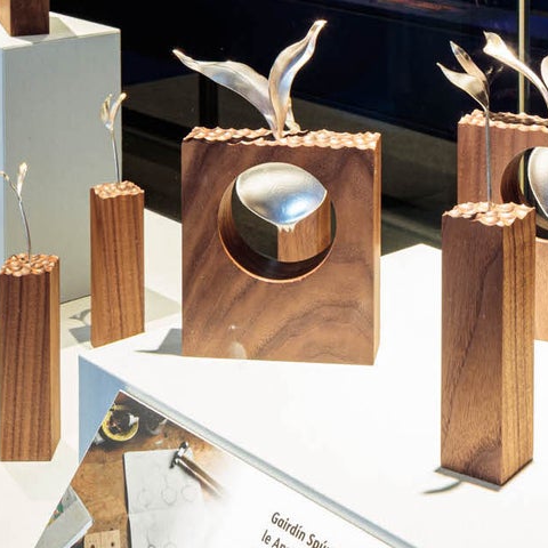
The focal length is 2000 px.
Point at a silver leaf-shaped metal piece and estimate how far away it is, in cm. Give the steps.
Pixel: (280, 193)
Edges: (236, 184), (323, 202)
Size in pixels = √((323 - 236)² + (202 - 184)²) = 89 px
Real size ≈ 6.4 cm
Distance = focal length × real size / size in pixels = 2000 × 6.4 / 89 = 143.8 cm
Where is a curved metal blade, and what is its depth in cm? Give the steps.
Pixel: (288, 73)
Edges: (273, 136), (319, 19)
Size in pixels = √((319 - 273)² + (136 - 19)²) = 126 px
Real size ≈ 9.0 cm
Distance = focal length × real size / size in pixels = 2000 × 9.0 / 126 = 142.9 cm
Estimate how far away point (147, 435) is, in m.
1.304
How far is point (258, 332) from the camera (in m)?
1.491
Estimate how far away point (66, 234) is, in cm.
160.0
